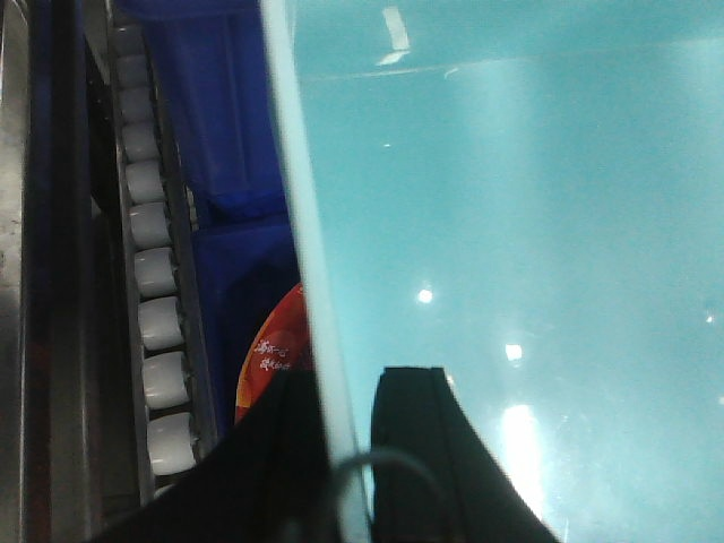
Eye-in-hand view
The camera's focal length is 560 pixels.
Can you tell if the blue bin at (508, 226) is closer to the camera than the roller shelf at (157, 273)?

Yes

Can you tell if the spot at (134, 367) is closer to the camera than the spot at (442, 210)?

No

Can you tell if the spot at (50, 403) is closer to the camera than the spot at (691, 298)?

No

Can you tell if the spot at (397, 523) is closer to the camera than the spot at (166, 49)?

Yes

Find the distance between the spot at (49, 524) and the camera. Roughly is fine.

30 cm

